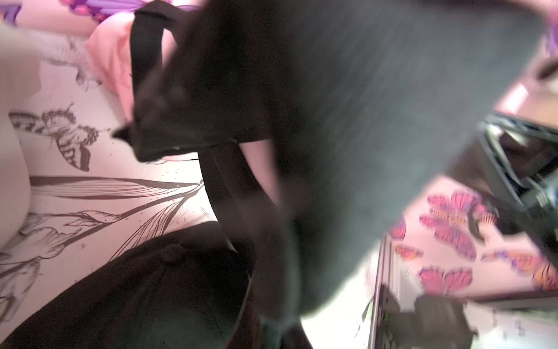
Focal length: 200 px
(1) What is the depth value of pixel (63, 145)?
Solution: I'd estimate 8.8 inches.
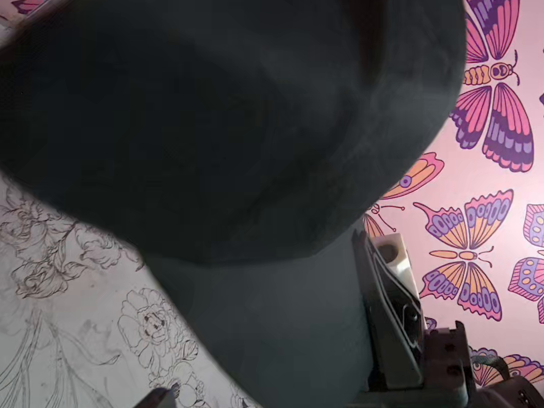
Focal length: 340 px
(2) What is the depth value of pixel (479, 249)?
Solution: I'd estimate 21.8 inches.
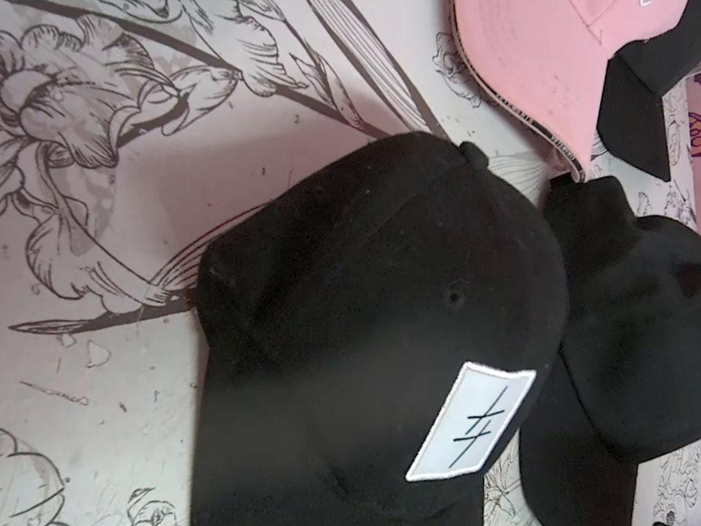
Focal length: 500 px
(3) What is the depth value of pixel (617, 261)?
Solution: I'd estimate 12.5 inches.
